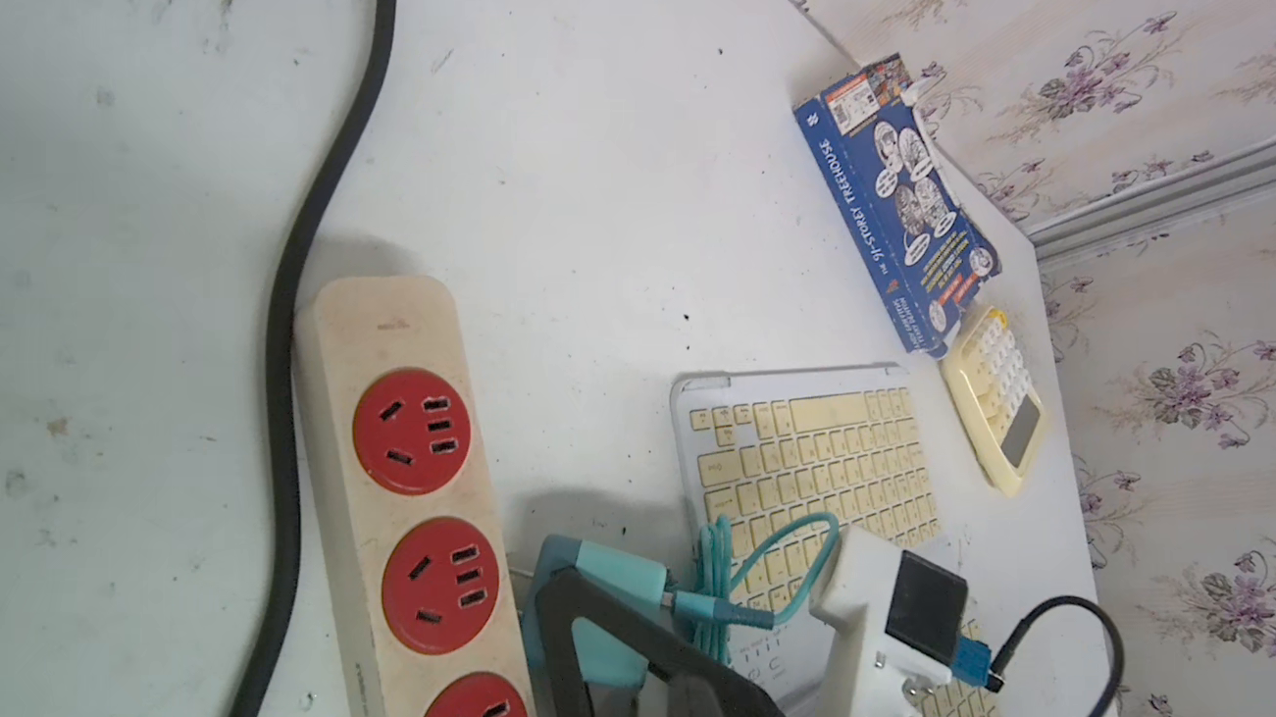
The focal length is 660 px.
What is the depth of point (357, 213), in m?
0.243
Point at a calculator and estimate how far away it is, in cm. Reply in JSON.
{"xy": [984, 367], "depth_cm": 54.7}
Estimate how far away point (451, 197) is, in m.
0.271
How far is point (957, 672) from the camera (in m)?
0.229
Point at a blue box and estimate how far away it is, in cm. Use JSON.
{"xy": [925, 252], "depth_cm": 51.4}
